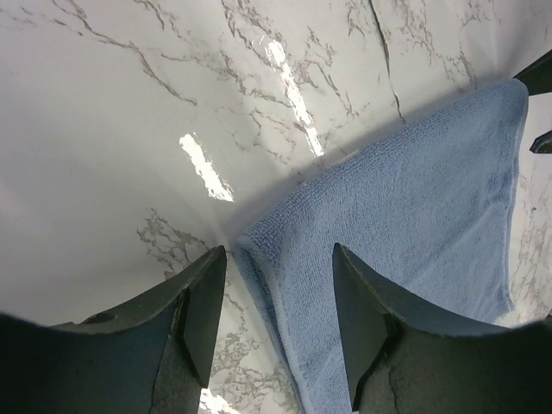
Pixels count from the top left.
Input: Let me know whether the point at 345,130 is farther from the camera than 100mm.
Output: yes
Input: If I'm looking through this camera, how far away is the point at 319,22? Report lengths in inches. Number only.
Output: 6.2
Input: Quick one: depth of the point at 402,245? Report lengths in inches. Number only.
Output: 8.8
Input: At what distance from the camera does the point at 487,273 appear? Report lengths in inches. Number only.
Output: 12.2
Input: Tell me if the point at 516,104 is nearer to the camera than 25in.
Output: yes
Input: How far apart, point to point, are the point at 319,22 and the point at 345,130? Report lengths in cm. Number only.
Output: 5.4
